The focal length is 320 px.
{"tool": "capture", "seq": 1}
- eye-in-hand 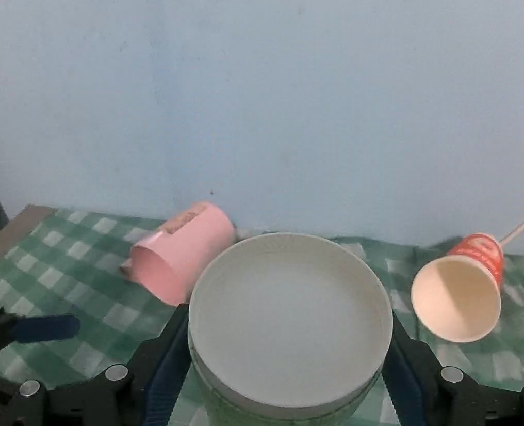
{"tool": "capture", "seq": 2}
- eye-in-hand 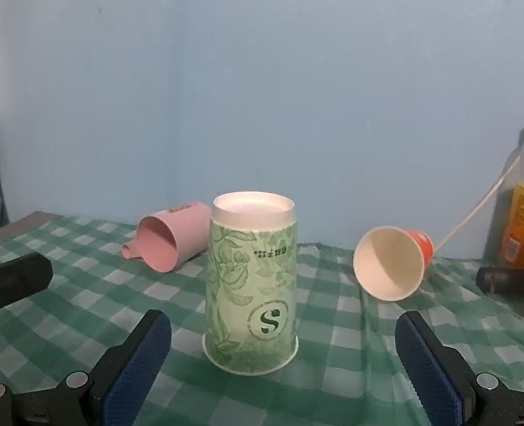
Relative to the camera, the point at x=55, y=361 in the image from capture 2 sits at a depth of twenty-two centimetres.
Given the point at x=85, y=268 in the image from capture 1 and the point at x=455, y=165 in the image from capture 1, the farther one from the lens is the point at x=85, y=268 in the image from capture 1.
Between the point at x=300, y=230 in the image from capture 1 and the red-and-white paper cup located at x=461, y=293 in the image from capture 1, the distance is twenty-one centimetres.
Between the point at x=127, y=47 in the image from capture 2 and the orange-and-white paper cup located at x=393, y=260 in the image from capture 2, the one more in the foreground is the orange-and-white paper cup located at x=393, y=260 in the image from capture 2.
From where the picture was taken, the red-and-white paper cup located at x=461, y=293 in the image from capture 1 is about twenty-seven centimetres away.
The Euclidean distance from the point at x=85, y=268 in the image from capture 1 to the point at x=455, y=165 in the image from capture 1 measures forty-six centimetres.
